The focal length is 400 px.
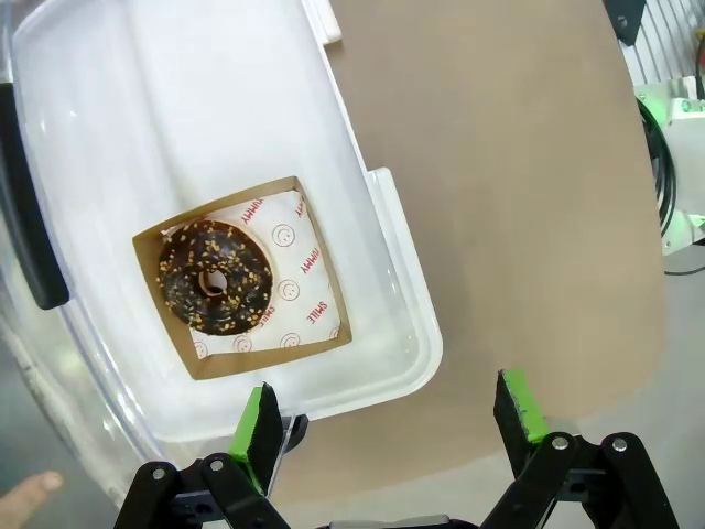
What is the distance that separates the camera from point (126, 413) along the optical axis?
34.2cm

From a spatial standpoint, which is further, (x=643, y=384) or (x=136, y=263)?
(x=643, y=384)

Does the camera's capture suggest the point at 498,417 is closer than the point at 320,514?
Yes

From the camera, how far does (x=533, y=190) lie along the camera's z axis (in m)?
0.30

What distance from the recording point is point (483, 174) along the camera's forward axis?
0.30 m

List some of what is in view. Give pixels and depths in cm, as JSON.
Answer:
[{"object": "chocolate donut", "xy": [215, 277], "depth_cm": 29.2}]

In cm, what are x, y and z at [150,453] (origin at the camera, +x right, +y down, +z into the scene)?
(-22.0, 20.1, 36.6)

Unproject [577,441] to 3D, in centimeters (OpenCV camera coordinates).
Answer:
(6.2, 4.7, 9.0)

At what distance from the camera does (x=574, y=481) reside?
83 millimetres

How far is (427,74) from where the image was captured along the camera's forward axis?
27.7cm

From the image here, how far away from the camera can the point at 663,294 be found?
0.32 meters

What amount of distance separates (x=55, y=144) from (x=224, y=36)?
19.0 centimetres

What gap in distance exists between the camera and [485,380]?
34.7 cm

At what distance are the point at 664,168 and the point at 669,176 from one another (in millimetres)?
13

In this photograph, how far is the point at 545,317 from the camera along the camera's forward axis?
330 mm

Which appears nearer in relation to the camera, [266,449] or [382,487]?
[266,449]

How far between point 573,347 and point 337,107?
0.991 feet

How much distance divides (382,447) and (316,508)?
120mm
